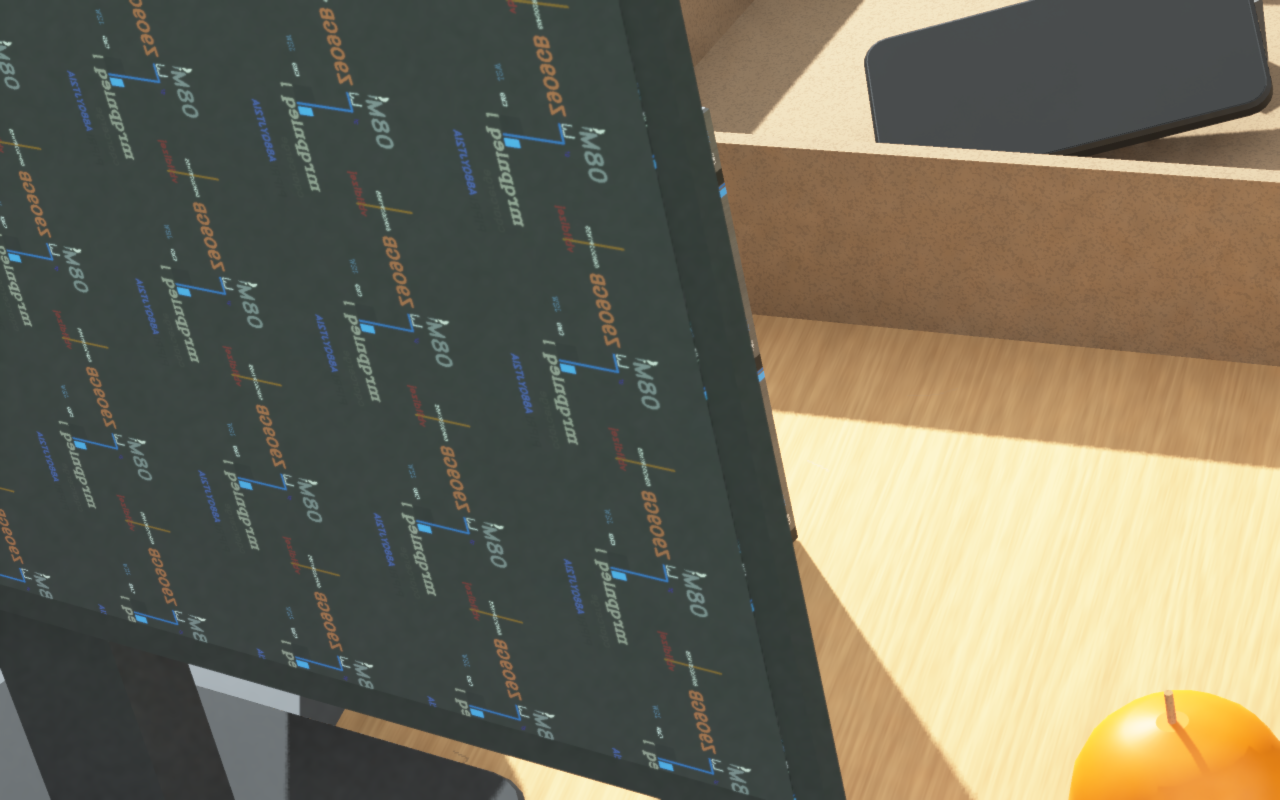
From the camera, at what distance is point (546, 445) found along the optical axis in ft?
2.447

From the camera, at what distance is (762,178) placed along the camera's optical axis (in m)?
1.168

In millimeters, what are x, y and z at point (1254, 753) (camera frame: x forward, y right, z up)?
(869, 167, -96)

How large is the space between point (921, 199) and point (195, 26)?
0.455 meters

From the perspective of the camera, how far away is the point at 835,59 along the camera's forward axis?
136.2 centimetres

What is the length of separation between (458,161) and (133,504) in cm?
19.6

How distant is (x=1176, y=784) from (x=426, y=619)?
21.1 cm

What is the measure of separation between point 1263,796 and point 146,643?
1.022ft

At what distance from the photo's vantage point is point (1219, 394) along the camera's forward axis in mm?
1103

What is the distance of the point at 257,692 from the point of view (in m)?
1.069

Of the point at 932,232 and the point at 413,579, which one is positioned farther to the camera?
the point at 932,232

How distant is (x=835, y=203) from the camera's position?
115.9 cm

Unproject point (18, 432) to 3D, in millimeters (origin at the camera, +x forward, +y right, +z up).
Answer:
(870, -170, -9)

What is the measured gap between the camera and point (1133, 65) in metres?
1.236

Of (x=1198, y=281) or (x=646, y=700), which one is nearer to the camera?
(x=646, y=700)

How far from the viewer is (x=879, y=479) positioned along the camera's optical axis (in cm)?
110.1

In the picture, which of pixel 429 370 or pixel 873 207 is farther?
pixel 873 207
